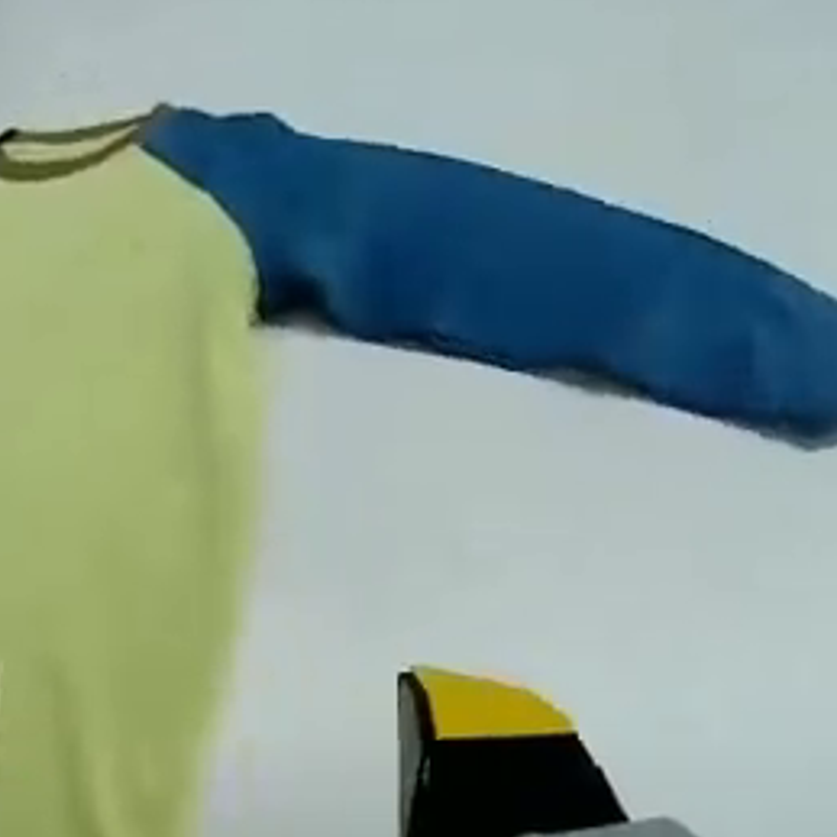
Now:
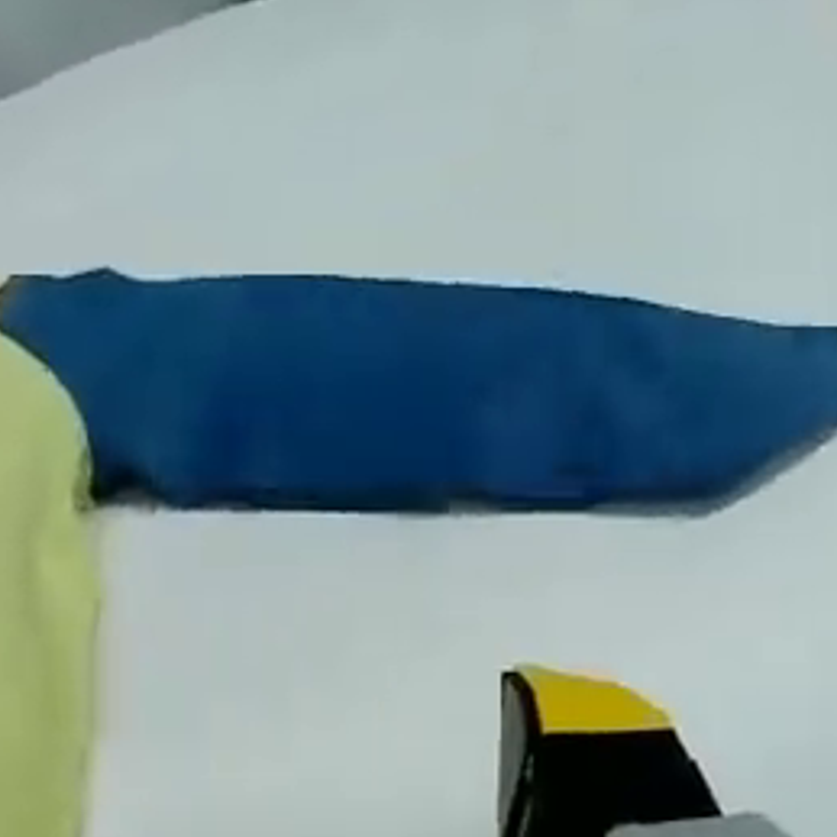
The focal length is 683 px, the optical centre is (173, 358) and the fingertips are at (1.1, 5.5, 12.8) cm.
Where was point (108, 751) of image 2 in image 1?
[271, 563]
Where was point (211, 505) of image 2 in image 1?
[390, 341]
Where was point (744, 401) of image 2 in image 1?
out of view
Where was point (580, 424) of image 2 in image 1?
[715, 350]
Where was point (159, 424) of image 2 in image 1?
[334, 260]
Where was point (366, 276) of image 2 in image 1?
[530, 177]
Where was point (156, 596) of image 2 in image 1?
[328, 421]
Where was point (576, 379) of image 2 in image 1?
[714, 313]
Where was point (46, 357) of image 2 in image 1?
[203, 182]
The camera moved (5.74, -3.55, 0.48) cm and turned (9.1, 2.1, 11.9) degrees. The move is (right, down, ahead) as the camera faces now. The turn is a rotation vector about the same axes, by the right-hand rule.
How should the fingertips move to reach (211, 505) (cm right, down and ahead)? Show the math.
Match in image 1: (390, 341)
Lens distortion: small
With the camera's turn undone = (390, 341) rotated by (-9.1, -2.1, -11.9) degrees = (367, 407)
Shift in x = 367 - 211 = 156 px
Pixels from centre = 367 - 173 = 194 px
Depth = (focal length * move right - pixels from centre * move ahead) / shift = (683 * 5.74 - 194 * 0.48) / 156 = (3920.42 - 93.12) / 156 = 3827.3 / 156 = 24.5 cm
Right of the camera = (x - centre x) * depth / focal length = (211 - 173) * 24.5 / 683 = 1.4 cm
Down from the camera = (y - centre y) * depth / focal length = (505 - 358) * 24.5 / 683 = 5.3 cm
Offset = (right, down, depth) - fingertips = (1.4, 5.3, 24.5) - (1.1, 5.5, 12.8) = (0.3, -0.2, 11.7) cm
Between the fingers? no
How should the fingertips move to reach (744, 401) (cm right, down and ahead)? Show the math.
Match in image 1: out of view, so can't triangulate
Depth ~ 16.9 cm
Right of the camera ~ 19.1 cm
Down from the camera ~ 1.4 cm
Offset = (right, down, depth) - fingertips = (19.1, 1.4, 16.9) - (1.1, 5.5, 12.8) = (18.0, -4.1, 4.1) cm
Between the fingers? no
